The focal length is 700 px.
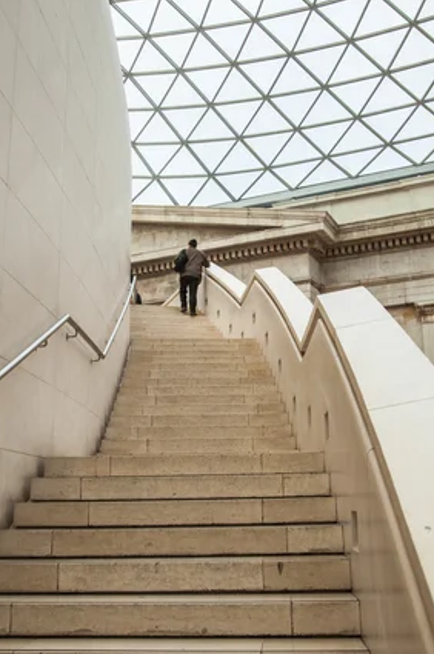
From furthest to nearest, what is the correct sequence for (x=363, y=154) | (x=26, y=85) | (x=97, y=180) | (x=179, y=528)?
(x=363, y=154), (x=97, y=180), (x=26, y=85), (x=179, y=528)

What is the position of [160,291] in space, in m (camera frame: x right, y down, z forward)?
(-1.94, -1.23, 24.19)

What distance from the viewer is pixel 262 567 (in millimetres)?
4881

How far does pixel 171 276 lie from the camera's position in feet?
79.0

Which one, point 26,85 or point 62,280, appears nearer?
point 26,85

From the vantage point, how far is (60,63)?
24.5 feet

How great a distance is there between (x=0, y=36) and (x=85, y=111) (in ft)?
9.60

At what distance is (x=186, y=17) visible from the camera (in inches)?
1193

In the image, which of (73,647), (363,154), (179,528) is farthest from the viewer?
(363,154)

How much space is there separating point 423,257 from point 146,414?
502 inches

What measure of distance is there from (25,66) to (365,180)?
955 inches

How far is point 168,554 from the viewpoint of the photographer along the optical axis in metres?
5.27

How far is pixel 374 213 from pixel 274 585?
21.5m

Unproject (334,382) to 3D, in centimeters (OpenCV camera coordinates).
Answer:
(91, 43, 544)

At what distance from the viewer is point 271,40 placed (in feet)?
98.3

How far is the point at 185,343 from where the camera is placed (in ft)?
43.6

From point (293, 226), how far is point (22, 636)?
57.0 ft

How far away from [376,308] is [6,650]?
11.3 ft

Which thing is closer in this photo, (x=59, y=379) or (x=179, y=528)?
(x=179, y=528)

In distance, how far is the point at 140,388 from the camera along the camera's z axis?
10759 millimetres

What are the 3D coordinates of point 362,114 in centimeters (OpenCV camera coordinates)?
(614, -896, 2936)

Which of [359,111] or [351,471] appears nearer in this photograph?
[351,471]

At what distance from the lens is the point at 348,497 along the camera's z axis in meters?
4.85
